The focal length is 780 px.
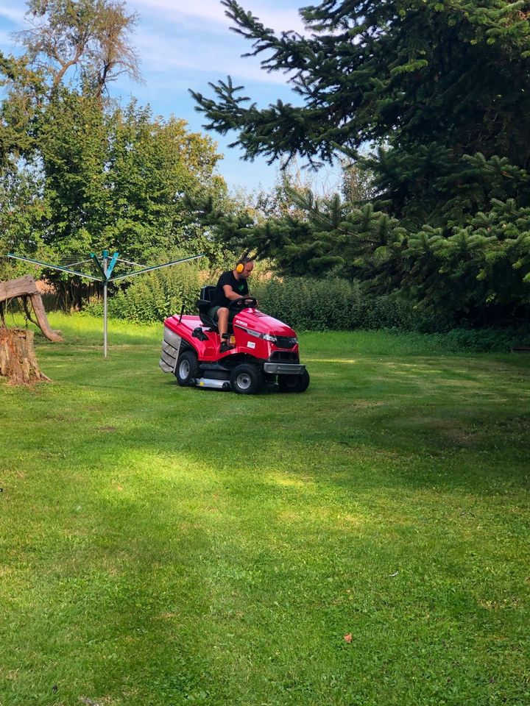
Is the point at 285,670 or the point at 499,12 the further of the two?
the point at 499,12

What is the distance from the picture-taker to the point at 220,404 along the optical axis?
10.0 meters

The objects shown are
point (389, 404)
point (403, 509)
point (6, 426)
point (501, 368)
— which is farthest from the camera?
point (501, 368)

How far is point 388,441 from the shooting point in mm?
7695

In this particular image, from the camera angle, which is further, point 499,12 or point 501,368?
point 501,368

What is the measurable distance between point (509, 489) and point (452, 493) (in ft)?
1.66

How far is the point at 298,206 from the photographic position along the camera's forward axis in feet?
20.2

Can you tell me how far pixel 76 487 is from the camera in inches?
219

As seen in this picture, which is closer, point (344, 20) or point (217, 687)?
point (217, 687)

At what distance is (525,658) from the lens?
3.17 metres

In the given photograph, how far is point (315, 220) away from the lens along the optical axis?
20.2ft

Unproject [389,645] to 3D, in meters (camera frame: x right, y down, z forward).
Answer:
(0.52, 1.23, 3.26)

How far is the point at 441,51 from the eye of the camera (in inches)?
261

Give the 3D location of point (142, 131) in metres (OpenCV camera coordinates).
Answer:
(-5.14, -9.30, 32.53)

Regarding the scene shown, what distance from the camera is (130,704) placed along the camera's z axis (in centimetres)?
279

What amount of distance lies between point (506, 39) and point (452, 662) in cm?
484

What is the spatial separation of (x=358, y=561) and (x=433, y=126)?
4508 millimetres

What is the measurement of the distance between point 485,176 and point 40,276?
27.8 metres

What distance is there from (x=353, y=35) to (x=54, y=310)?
27441 mm

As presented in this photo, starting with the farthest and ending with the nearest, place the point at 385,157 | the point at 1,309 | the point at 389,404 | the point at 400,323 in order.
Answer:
the point at 400,323, the point at 1,309, the point at 389,404, the point at 385,157

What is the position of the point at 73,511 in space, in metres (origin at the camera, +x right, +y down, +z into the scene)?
(-1.23, 1.02, 5.01)

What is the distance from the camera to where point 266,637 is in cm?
330

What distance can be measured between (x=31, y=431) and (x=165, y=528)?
11.2 feet
